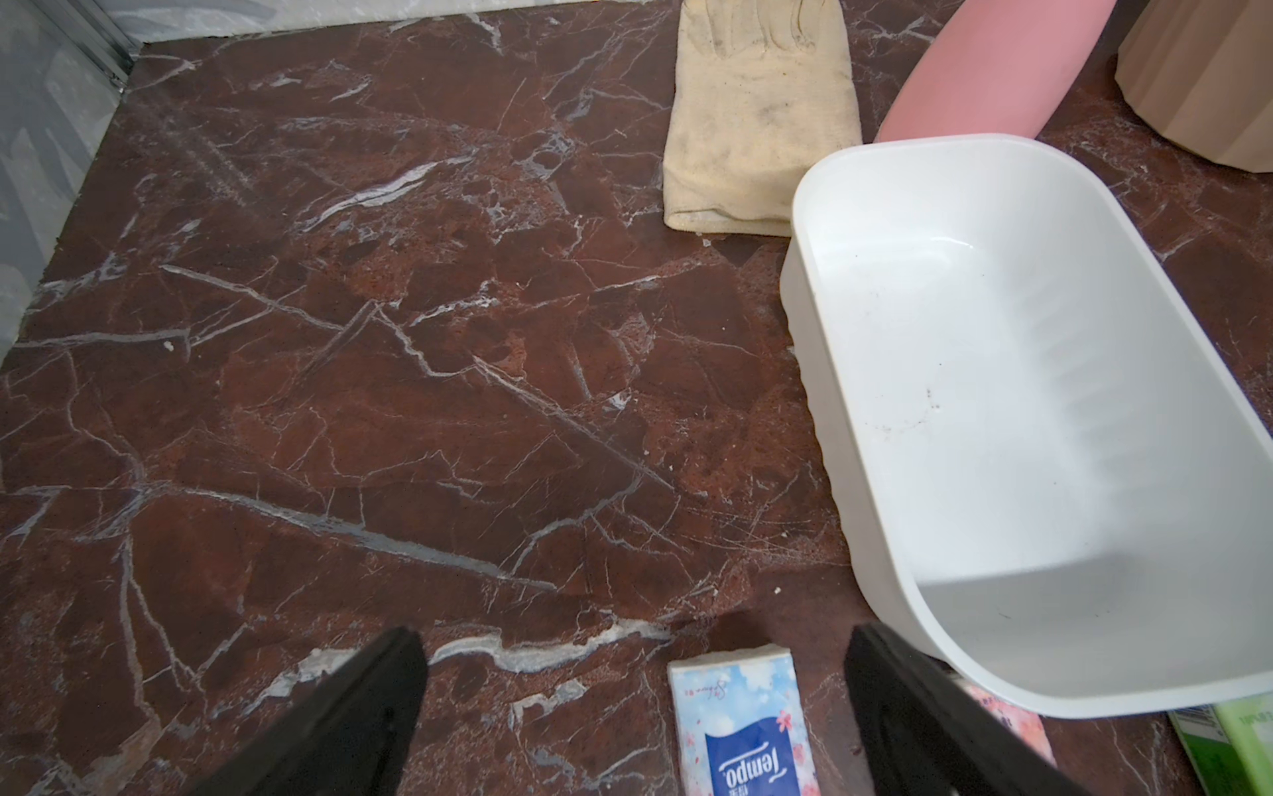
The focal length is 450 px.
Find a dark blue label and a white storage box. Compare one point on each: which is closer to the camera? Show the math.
Dark blue label: at (749, 758), depth ≈ 17.2 cm
White storage box: at (1045, 438), depth ≈ 24.3 cm
Compare the depths: 17.2 < 24.3
Closer to the camera: dark blue label
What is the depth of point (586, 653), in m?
0.21
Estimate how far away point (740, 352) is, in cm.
26.6
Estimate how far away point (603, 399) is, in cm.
25.7
